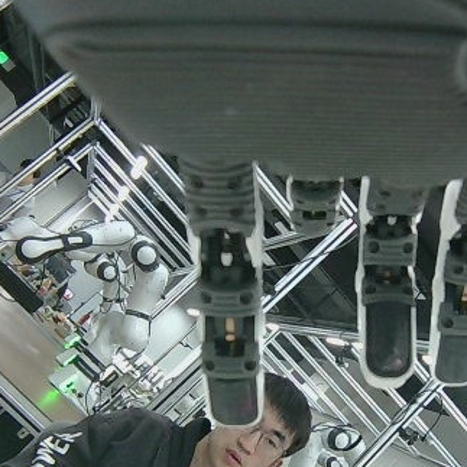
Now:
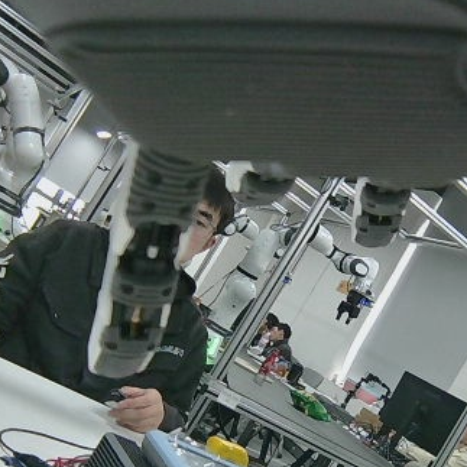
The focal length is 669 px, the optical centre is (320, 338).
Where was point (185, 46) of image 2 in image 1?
on the gripper
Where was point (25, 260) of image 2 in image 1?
[90, 443]
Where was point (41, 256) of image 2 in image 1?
[107, 442]
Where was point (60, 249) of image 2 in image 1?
[127, 438]
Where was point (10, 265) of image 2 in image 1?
[75, 443]
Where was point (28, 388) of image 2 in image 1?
out of view
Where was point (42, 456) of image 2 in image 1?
out of view
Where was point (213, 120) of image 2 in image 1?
on the gripper
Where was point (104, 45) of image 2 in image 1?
on the gripper
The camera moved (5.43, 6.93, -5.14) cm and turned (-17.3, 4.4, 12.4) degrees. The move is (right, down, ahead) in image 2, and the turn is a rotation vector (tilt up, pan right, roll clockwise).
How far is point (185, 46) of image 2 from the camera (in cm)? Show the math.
Same point in image 1: it moves with the camera, so can't triangulate
Estimated depth ≈ 8.1 cm
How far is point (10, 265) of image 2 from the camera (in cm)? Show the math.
Same point in image 1: (75, 443)
Lens distortion: small
With the camera's turn undone = (75, 443) rotated by (17.3, -4.4, -12.4) degrees = (26, 298)
Shift in y = 298 - 265 = 33 px
Pixels from centre = 298 - 338 = -40 px
Depth = (focal length × move down - pixels from centre × move ahead) / shift = (669 × 6.93 - (-40) × (-5.14)) / 33 = (4636.17 - 205.6) / 33 = 4430.57 / 33 = 134.3 cm
